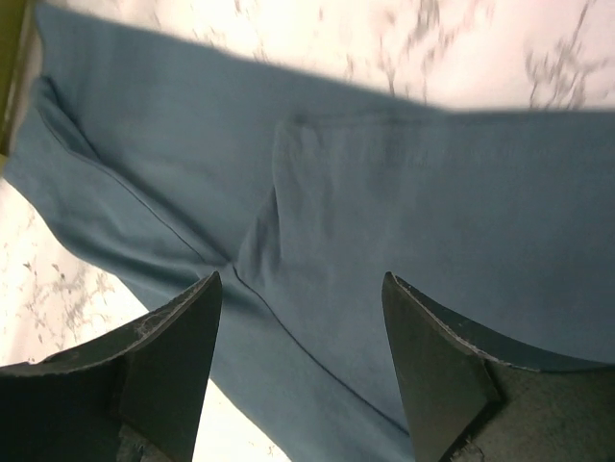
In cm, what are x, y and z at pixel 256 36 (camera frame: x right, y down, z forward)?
(-3.6, -14.3, 27.3)

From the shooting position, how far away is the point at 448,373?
0.271 ft

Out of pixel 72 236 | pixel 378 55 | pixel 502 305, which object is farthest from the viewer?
pixel 72 236

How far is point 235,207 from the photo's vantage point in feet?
0.921

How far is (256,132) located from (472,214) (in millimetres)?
157

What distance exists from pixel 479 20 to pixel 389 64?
1.98 inches

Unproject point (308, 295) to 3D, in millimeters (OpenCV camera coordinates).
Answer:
(2, 42, 247)

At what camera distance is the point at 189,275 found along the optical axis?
30.5 centimetres

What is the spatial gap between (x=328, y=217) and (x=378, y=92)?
81 mm

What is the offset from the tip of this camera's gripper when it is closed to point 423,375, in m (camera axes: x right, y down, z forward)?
(0.034, 0.018, -0.048)

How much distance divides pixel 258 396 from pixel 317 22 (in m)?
0.260

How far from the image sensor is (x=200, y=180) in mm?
300

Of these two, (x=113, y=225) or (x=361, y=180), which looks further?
(x=113, y=225)

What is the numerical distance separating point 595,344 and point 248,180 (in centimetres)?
22.2

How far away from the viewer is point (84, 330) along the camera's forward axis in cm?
38.7

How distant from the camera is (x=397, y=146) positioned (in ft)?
0.714

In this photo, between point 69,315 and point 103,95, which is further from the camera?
point 69,315

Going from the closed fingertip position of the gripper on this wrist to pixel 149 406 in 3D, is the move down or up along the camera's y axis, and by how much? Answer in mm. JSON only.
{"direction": "down", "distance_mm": 17}

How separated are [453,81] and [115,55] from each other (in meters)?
0.323

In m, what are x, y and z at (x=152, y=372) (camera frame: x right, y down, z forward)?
(-0.034, 0.031, 0.083)

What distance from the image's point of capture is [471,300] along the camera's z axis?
0.196m

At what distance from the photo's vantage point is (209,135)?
0.296 meters

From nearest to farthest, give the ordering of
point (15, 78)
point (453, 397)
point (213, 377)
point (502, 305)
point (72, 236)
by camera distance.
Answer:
point (453, 397), point (502, 305), point (213, 377), point (72, 236), point (15, 78)

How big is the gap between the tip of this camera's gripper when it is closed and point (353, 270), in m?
0.088

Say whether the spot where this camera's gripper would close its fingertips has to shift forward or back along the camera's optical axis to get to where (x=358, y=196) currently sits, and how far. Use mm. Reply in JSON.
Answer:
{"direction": "forward", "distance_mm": 81}

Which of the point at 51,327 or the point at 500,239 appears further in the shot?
the point at 51,327

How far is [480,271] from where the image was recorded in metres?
0.194
